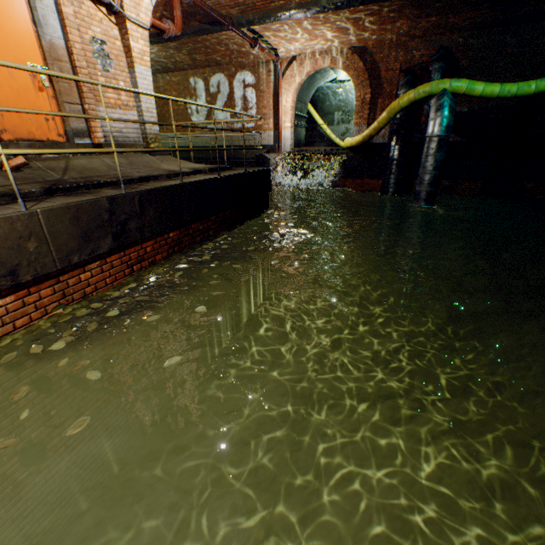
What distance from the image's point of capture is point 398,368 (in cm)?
798

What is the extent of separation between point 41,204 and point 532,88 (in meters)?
12.5

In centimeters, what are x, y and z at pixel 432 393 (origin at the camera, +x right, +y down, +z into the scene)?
(413, 314, 705)

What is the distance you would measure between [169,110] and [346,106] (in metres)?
13.0

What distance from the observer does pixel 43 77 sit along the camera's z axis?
454 cm

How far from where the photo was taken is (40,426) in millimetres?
3264

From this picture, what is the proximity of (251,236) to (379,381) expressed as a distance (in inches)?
211

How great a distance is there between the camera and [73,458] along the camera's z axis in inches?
146

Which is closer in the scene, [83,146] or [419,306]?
[83,146]

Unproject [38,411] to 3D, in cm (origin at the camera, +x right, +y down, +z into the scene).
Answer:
(-276, 165, 322)

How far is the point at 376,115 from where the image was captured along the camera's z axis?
12.5m

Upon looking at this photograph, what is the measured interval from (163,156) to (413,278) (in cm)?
887

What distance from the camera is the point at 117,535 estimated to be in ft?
13.2

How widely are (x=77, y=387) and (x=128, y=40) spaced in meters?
6.75

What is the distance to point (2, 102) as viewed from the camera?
4.15 metres

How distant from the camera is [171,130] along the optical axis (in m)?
16.7

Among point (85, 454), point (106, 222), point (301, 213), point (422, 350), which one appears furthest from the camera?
point (301, 213)

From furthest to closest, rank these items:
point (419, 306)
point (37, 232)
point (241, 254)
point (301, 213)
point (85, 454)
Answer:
point (301, 213) > point (419, 306) > point (241, 254) > point (85, 454) > point (37, 232)

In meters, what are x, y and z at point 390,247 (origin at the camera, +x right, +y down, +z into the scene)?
(4.89, -1.04, 11.30)

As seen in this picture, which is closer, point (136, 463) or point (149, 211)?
point (149, 211)

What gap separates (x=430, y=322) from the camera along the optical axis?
989 cm

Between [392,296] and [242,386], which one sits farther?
[392,296]

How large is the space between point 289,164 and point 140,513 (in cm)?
1253
